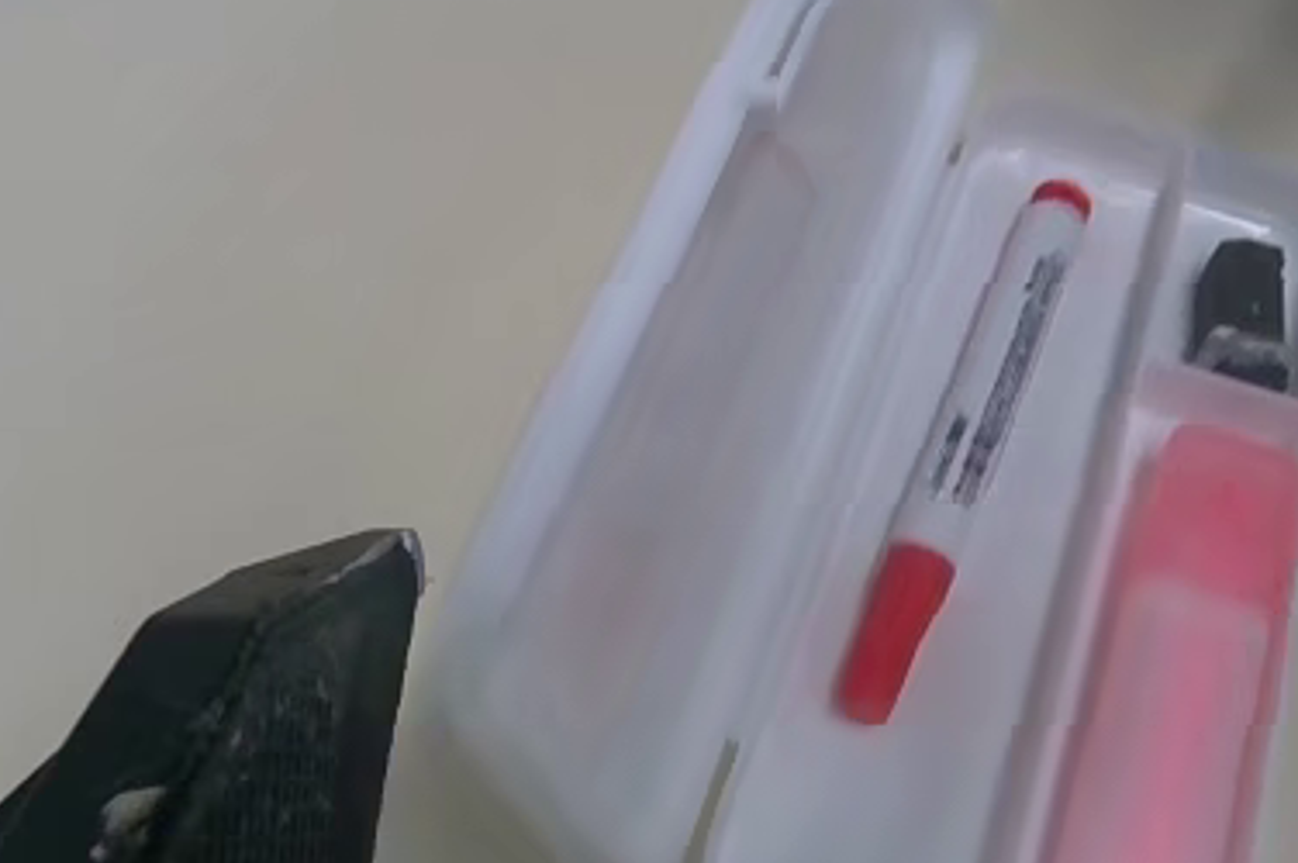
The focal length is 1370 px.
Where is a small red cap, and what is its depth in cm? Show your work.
Position in the image: (909, 585)
Edges: (856, 721), (924, 551)
Size in the image = sqrt((924 - 856)^2 + (721 - 551)^2) = 183 px
True size: about 3.2 cm
Depth = focal length * true size / size in the image = 1370 * 3.2 / 183 = 24.0 cm
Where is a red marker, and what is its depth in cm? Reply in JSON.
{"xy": [971, 429], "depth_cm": 26.0}
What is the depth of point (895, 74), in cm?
27.2
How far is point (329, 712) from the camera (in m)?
0.083
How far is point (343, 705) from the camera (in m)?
0.086
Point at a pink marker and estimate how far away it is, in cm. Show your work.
Position in the image: (1209, 543)
Edges: (1084, 716), (1246, 753)
Size in the image = sqrt((1246 - 1084)^2 + (753 - 716)^2) = 166 px
True size: about 2.8 cm
Depth = focal length * true size / size in the image = 1370 * 2.8 / 166 = 23.1 cm
